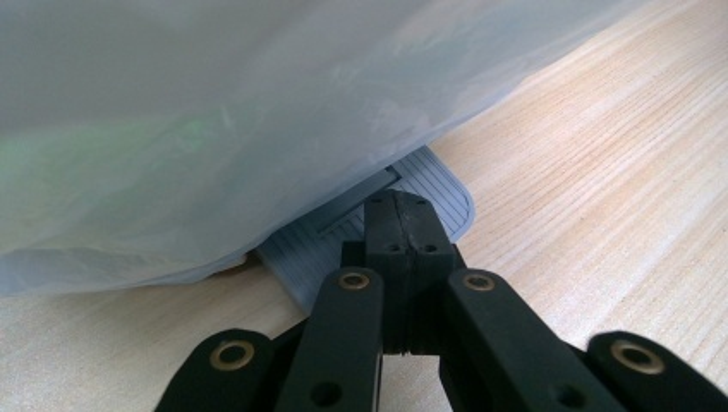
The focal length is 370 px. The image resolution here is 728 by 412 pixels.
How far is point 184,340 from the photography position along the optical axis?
0.110 meters

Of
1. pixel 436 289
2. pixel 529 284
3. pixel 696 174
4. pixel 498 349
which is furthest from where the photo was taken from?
pixel 696 174

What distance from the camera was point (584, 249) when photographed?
133 millimetres

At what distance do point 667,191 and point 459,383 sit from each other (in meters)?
0.140

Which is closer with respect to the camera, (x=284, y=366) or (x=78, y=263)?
(x=284, y=366)

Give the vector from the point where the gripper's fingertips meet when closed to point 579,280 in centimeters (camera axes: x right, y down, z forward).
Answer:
(6.4, 1.8, 1.3)

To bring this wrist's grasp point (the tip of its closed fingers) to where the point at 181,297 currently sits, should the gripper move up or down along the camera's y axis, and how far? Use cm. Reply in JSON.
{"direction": "down", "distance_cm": 2.2}

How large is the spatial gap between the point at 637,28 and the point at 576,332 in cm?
20.4

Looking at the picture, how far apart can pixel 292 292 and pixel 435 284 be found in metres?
0.040

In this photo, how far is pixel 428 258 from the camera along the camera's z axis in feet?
0.258

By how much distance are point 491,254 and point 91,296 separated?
132mm

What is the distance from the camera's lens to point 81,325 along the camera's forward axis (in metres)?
0.111

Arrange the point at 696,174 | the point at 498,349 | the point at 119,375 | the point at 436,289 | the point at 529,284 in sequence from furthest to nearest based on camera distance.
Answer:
the point at 696,174 → the point at 529,284 → the point at 119,375 → the point at 436,289 → the point at 498,349

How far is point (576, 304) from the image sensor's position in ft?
0.398

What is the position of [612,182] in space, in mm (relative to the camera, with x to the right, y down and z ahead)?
(102, -10, 152)

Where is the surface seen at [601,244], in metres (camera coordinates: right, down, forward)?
(0.086, 0.014, 0.135)

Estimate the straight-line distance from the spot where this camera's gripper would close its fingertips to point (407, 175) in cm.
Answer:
2.6

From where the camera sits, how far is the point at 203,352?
5.9cm

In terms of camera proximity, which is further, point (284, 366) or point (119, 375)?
point (119, 375)

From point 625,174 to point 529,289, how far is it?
7.5 centimetres

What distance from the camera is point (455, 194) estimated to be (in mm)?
140

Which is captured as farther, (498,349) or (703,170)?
(703,170)

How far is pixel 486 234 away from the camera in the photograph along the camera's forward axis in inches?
5.30

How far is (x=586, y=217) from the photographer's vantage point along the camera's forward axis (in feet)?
0.463

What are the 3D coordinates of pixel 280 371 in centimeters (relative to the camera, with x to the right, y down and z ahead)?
(-1.4, 2.7, 6.1)

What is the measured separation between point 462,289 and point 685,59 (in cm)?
22.9

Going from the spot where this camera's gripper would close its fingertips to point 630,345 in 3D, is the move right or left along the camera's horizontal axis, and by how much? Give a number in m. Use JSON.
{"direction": "right", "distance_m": 0.032}
